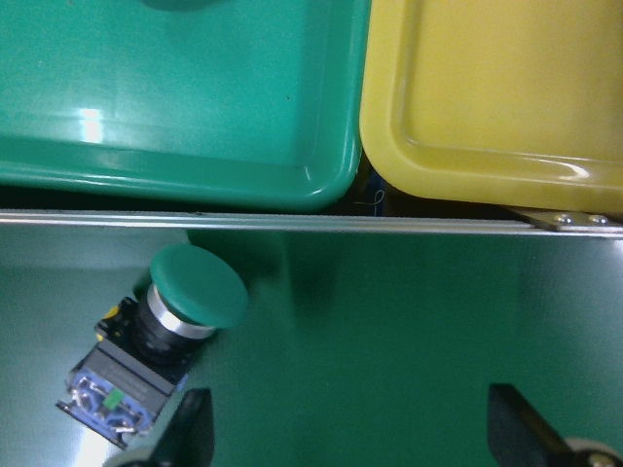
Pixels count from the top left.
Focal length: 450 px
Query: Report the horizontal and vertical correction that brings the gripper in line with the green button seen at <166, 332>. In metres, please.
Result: left by 0.065 m, up by 0.021 m
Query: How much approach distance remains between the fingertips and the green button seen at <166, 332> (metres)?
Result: 0.006 m
